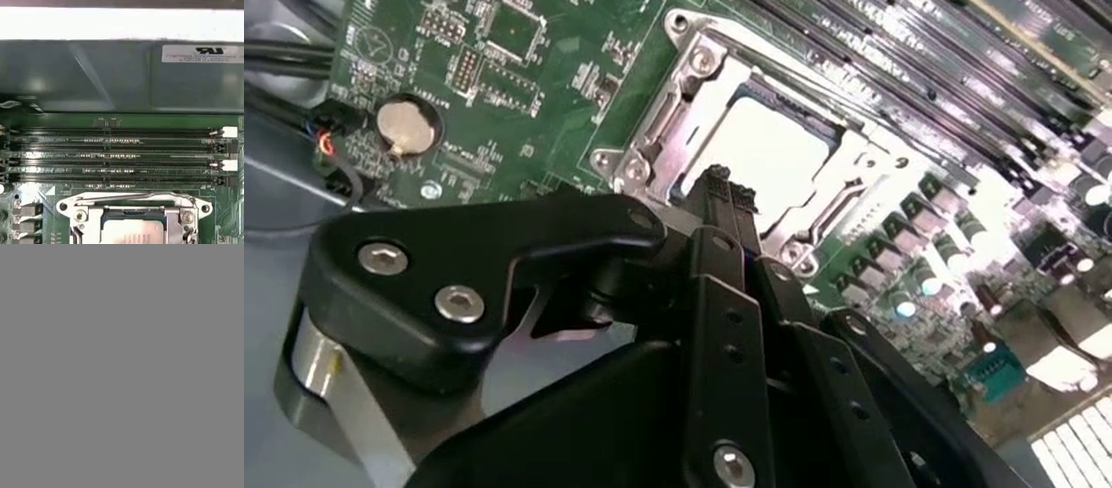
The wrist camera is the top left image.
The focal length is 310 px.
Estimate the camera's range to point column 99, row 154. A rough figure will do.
It's roughly 21 centimetres from the lens.
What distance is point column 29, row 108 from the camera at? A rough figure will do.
Estimated at 22 centimetres.
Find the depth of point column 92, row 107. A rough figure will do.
About 20 centimetres from the camera.
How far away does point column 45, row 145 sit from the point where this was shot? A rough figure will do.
Point column 45, row 145 sits about 21 centimetres away.
